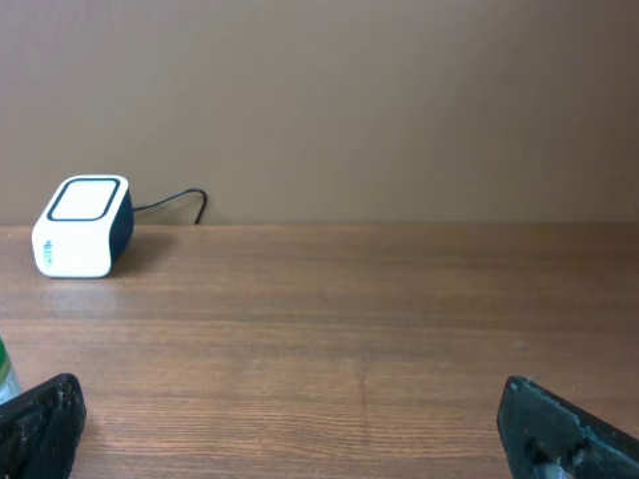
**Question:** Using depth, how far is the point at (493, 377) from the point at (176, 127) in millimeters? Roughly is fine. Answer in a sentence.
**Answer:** The 3D distance between the point at (493, 377) and the point at (176, 127) comes to 483 mm.

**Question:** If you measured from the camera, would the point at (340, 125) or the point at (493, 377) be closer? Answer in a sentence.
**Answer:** Comparing the point at (340, 125) and the point at (493, 377), the smaller distance from the camera belongs to the point at (493, 377).

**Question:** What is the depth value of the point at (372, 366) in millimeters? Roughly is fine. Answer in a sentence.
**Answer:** Along the camera's viewing axis, the point at (372, 366) is 374 mm out.

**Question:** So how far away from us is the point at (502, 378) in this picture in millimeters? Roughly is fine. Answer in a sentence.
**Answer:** The range from the camera to the point at (502, 378) is 368 mm.

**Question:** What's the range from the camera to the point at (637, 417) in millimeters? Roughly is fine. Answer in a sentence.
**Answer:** The point at (637, 417) has a depth from the camera of 339 mm.

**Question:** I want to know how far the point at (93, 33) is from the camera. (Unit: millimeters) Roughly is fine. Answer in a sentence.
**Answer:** The depth of the point at (93, 33) is 524 mm.

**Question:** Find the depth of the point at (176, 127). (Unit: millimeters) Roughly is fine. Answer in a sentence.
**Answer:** Measured from the camera, the point at (176, 127) is 580 mm away.

